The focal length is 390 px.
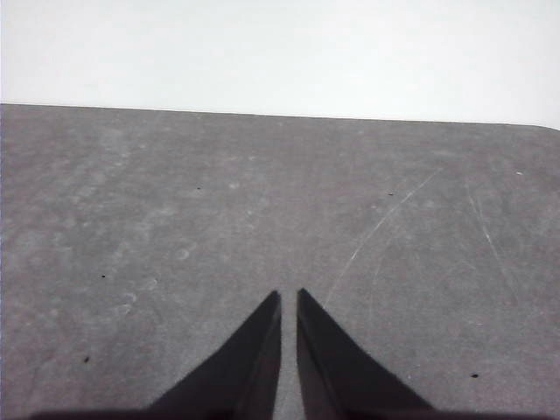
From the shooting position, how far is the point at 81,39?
619 mm

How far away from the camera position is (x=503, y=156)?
23.18 inches

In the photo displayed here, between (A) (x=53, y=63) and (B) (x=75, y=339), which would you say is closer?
(B) (x=75, y=339)

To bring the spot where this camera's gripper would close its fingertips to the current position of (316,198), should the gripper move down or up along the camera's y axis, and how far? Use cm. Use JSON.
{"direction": "up", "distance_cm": 4.2}

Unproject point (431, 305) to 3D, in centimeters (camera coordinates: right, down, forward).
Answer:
(11.3, 7.6, 30.9)

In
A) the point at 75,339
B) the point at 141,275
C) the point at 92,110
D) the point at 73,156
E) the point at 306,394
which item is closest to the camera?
the point at 306,394

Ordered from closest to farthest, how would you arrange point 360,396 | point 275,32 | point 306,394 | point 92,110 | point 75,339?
point 360,396 < point 306,394 < point 75,339 < point 275,32 < point 92,110

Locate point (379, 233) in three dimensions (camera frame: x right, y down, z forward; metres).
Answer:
(0.092, 0.024, 0.394)

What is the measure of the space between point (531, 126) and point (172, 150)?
62.5cm

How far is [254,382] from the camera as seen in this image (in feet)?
0.256

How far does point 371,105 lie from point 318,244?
0.390 metres

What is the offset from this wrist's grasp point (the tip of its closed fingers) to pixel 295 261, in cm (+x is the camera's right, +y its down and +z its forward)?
(0.6, 1.7, 22.5)

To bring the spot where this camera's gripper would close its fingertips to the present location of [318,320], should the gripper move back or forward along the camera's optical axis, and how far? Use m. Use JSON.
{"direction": "back", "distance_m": 0.024}

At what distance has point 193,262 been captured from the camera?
340 mm

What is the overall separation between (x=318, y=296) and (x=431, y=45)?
0.499 m

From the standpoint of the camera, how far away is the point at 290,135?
0.619 metres

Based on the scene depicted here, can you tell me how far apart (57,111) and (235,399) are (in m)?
0.724

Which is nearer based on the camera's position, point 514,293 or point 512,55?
point 514,293

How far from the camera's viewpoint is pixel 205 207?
42.0cm

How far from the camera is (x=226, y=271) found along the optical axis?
1.090 ft

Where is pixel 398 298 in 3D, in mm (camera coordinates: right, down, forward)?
(89, 71, 314)

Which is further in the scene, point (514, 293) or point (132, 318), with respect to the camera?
point (514, 293)

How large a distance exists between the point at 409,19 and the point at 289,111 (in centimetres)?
23.3

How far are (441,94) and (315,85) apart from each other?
214mm

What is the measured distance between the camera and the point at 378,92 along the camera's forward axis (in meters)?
0.666

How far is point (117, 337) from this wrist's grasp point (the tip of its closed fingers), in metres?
0.194

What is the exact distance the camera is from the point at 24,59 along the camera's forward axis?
63.3 cm
